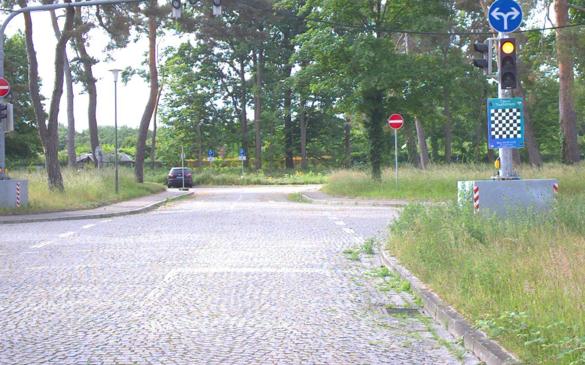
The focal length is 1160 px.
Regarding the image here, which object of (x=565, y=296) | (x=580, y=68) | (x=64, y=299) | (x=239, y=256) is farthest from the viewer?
(x=580, y=68)

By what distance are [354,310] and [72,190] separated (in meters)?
32.1

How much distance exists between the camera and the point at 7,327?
10.8 m

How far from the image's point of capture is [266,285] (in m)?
14.4

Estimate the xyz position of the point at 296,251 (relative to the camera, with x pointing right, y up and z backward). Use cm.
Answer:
(7, -116, -1971)

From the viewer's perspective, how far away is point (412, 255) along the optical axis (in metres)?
16.4

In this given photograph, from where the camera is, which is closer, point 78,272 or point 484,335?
point 484,335

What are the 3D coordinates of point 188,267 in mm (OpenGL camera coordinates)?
(-1502, -1215, -16645)

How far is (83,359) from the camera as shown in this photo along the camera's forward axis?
893cm

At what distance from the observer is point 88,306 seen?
1237cm

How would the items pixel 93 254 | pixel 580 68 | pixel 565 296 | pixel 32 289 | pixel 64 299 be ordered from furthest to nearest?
pixel 580 68 → pixel 93 254 → pixel 32 289 → pixel 64 299 → pixel 565 296

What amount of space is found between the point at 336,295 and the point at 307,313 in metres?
1.75

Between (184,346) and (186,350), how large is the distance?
13 centimetres

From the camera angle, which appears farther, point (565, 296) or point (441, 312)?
point (441, 312)

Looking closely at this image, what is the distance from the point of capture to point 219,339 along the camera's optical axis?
1001cm

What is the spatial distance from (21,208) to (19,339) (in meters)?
26.6

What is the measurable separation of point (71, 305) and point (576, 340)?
20.2 feet

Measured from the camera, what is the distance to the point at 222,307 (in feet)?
39.6

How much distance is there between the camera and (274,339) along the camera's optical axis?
32.9ft

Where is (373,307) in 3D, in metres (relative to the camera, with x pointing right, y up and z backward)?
(0.90, -1.37, -12.78)

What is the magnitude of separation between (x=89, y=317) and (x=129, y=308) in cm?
70

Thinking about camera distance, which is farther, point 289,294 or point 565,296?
point 289,294

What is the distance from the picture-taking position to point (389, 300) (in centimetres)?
1345
